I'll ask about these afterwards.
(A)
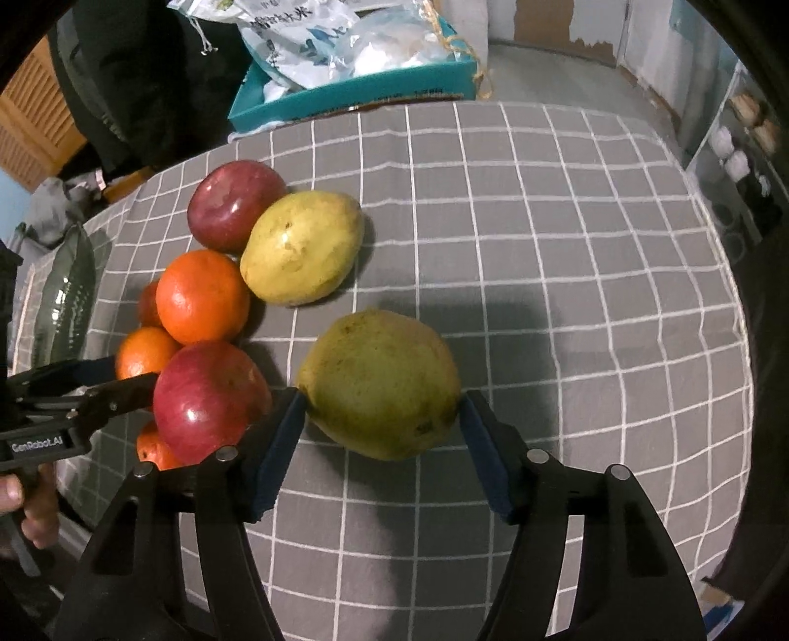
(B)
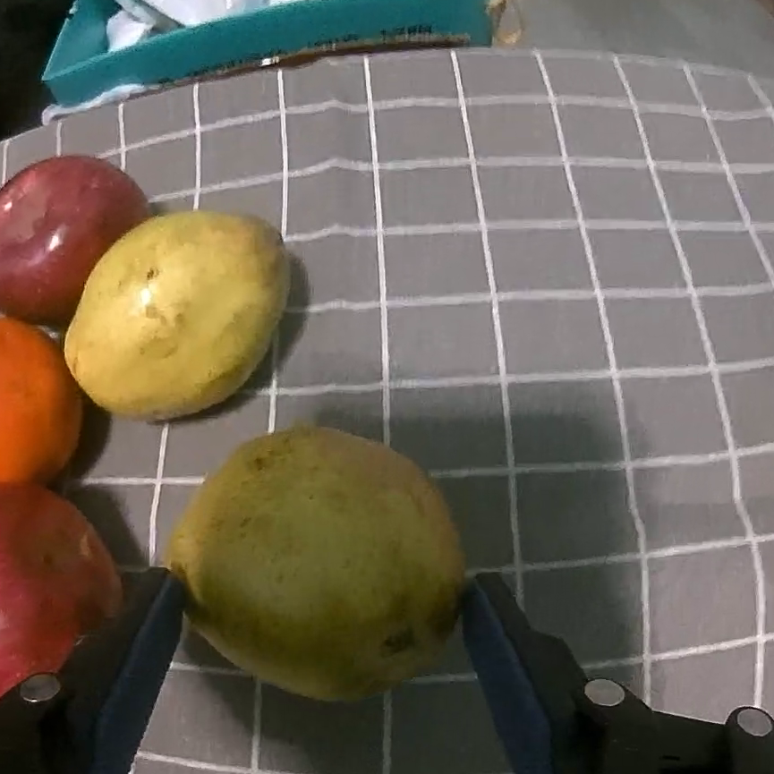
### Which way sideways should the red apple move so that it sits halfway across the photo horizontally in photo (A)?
right

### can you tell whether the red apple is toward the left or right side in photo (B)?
left

